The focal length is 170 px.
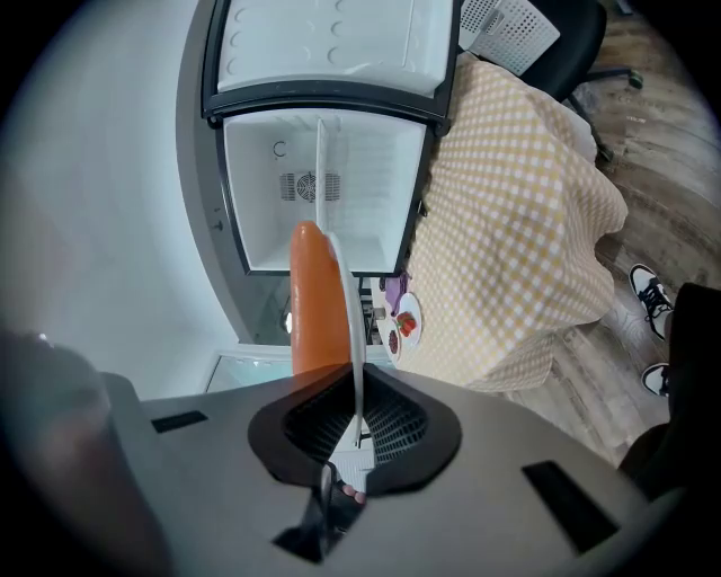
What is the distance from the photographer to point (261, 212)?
0.42m

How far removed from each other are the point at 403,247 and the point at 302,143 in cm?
41.4

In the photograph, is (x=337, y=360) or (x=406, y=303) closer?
(x=337, y=360)

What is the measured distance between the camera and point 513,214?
160 mm

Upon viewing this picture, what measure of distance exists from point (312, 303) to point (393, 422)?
8.3cm

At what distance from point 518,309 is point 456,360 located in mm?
149

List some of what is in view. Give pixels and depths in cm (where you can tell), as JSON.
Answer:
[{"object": "open white fridge", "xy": [327, 179]}, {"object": "carrot", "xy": [317, 298], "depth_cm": 10.8}, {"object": "plate", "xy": [356, 328], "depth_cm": 10.6}]

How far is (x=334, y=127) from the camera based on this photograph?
1.012 feet

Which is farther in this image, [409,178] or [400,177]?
[400,177]

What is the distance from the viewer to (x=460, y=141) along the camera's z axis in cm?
22.5

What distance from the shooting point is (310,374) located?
0.09 m

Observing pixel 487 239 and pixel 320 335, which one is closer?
pixel 320 335

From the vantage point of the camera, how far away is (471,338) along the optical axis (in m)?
0.24

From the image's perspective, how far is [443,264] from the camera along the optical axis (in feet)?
1.03

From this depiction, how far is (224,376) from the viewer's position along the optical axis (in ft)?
4.77

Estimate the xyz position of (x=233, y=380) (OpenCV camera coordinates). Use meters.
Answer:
(-1.495, 1.116, 1.550)

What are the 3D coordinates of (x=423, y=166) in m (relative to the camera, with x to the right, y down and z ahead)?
(0.129, -0.252, 0.309)

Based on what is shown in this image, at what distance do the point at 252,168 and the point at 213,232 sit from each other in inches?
108.27
